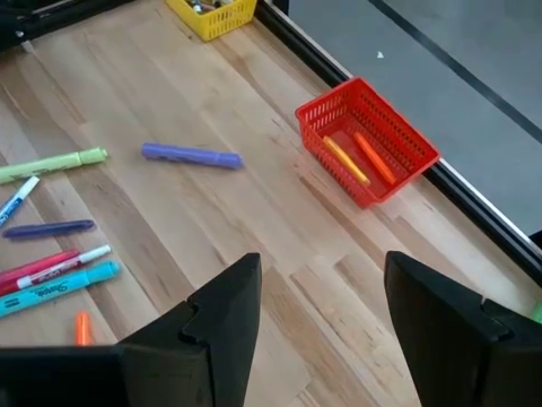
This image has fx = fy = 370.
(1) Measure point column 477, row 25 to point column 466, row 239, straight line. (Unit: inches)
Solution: 81.6
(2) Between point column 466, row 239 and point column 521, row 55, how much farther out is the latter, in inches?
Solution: 57.4
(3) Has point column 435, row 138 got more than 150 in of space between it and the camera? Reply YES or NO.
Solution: NO
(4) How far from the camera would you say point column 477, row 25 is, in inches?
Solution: 78.1
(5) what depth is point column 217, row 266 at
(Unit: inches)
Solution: 16.3
